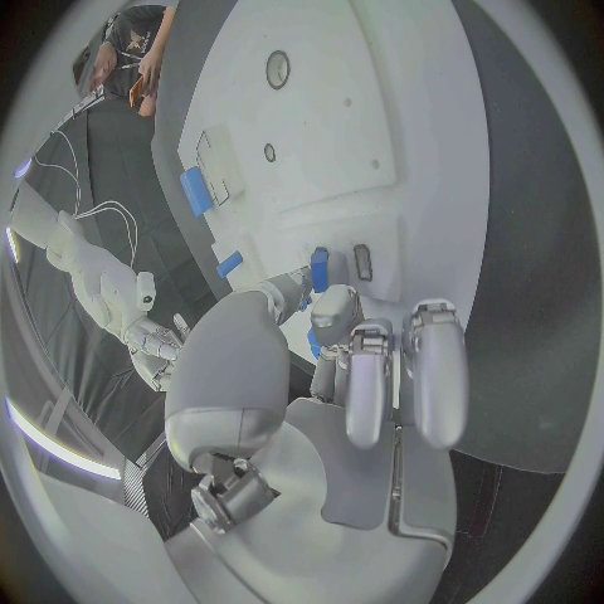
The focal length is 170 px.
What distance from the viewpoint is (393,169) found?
0.070 meters

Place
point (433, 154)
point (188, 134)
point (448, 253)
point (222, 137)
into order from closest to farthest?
1. point (433, 154)
2. point (448, 253)
3. point (222, 137)
4. point (188, 134)

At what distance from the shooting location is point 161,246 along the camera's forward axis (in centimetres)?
75.2

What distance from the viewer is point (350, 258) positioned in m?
0.121

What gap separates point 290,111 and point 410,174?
0.080 meters

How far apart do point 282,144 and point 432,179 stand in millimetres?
97

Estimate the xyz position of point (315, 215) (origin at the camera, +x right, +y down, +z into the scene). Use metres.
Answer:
(0.008, -0.054, 0.126)

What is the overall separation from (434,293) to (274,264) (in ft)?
0.555

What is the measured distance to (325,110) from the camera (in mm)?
72

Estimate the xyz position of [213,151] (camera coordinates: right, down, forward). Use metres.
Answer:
(-0.094, -0.123, 0.134)

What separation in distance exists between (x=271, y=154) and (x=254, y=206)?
62 mm

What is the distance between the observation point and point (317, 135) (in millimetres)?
84

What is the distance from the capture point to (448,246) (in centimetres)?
7.5

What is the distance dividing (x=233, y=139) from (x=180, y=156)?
0.677ft

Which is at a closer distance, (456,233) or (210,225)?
(456,233)

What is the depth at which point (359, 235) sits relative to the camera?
0.107 meters

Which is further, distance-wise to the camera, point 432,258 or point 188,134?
point 188,134

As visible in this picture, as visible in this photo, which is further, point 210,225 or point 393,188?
point 210,225

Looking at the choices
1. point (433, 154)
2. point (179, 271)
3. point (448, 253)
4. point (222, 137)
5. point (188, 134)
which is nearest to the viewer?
point (433, 154)

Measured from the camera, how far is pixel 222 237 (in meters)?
0.269

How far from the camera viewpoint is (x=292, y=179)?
0.114 m

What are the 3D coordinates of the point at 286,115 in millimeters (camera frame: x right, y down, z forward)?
(-12, -98, 86)

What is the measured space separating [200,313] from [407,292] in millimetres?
1281
